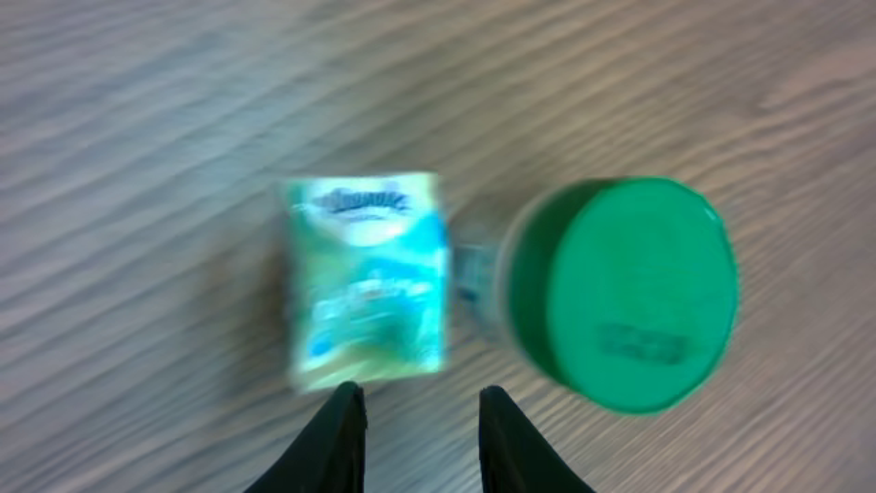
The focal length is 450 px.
is the gripper right of the soft teal-and-white Kleenex tissue packet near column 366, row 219
Answer yes or no.

Yes.

Looking at the wrist camera feed, what's the up/down separation between the soft teal-and-white Kleenex tissue packet and the gripper's pointing line? Measure in m.

Up: 0.018 meters.

Along the approach axis only, how far from the fingertips to the soft teal-and-white Kleenex tissue packet? Measure in m.

Approximately 0.063 meters.

